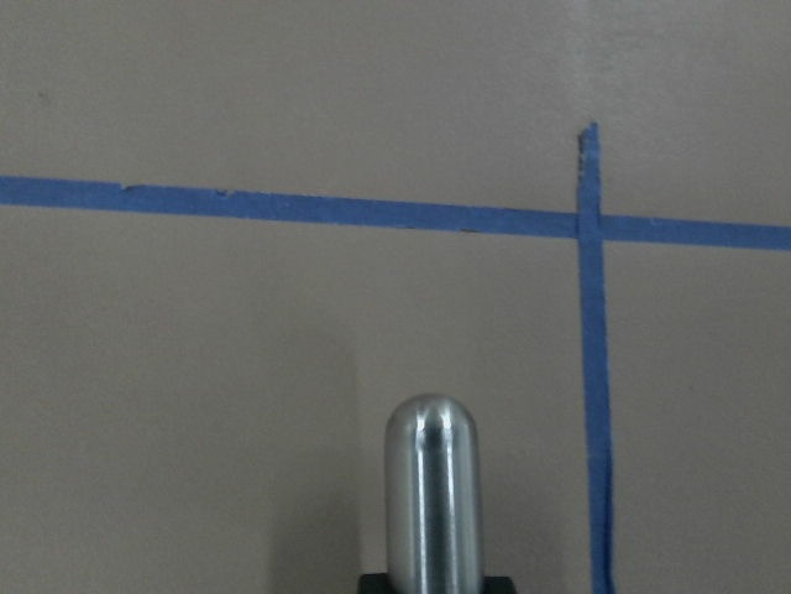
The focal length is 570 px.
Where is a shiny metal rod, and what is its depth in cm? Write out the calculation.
Pixel: (435, 551)
Opposite edges: (387, 495), (478, 493)
Apparent size = √((478 - 387)² + (495 - 493)²) = 91 px
Physical size ≈ 2.3 cm
Distance = focal length × physical size / apparent size = 570 × 2.3 / 91 = 14.4 cm
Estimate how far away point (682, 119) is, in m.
0.226
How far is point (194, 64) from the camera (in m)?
0.200
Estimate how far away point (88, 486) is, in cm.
17.7
